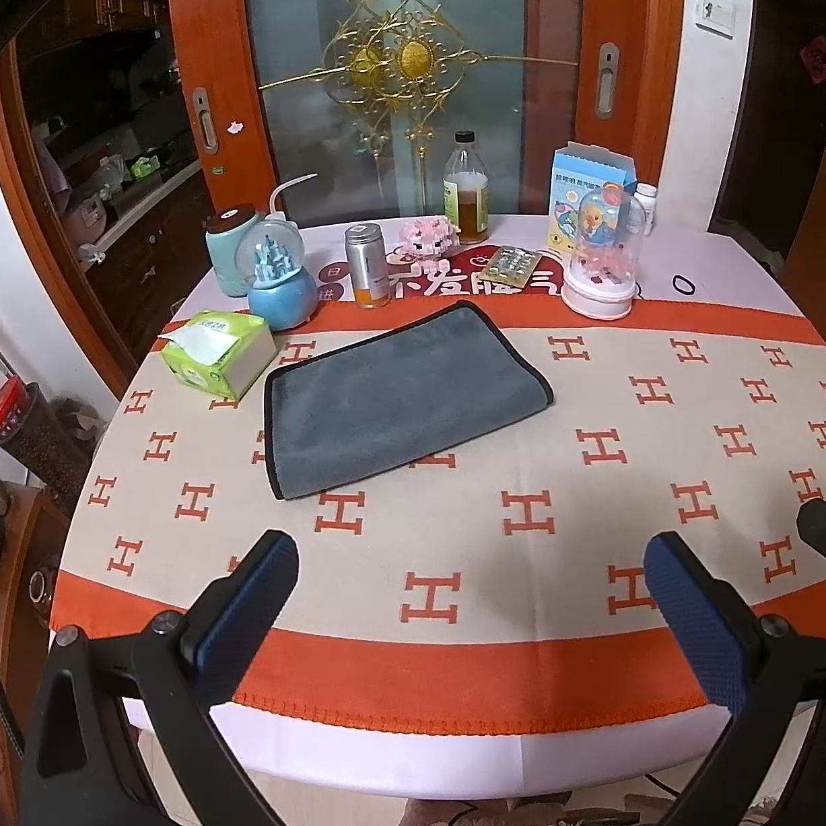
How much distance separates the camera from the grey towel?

Approximately 16.7 inches.

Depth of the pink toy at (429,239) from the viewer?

The depth is 22.6 inches.

